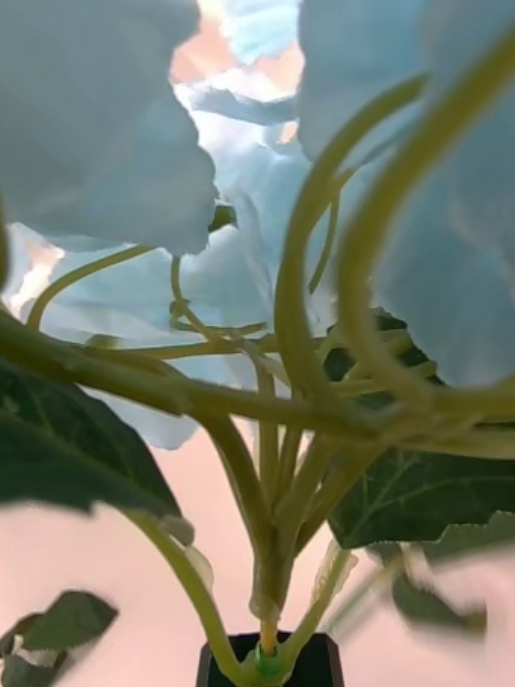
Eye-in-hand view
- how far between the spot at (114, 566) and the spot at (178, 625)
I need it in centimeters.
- 7.6 centimeters
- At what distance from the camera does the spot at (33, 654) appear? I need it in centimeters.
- 40.0 centimeters
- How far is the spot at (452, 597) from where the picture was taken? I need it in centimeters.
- 29.0 centimeters
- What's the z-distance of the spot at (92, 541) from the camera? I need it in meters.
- 0.444 meters
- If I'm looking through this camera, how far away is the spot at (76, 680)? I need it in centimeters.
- 39.7 centimeters
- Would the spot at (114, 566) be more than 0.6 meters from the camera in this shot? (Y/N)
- N
